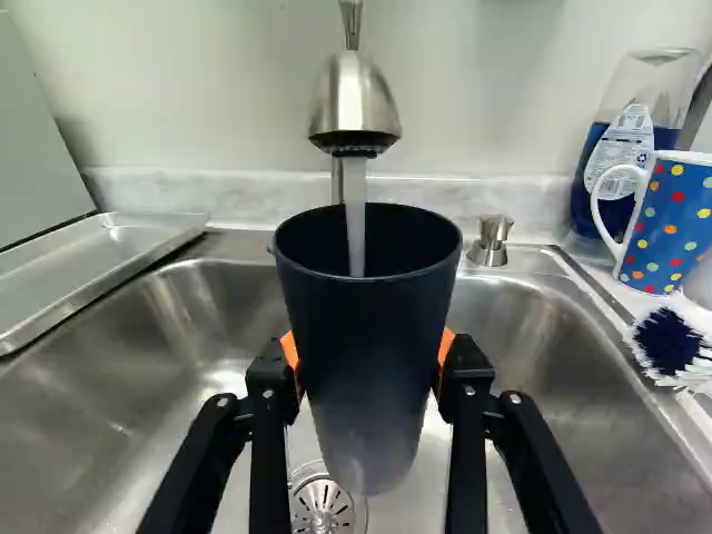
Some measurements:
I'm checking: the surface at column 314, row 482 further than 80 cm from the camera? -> No
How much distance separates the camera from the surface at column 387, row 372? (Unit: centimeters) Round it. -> 10
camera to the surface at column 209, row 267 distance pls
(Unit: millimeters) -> 377
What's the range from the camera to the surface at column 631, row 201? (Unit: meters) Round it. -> 0.31
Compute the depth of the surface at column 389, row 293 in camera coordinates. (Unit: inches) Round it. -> 3
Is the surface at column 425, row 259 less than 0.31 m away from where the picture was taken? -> Yes
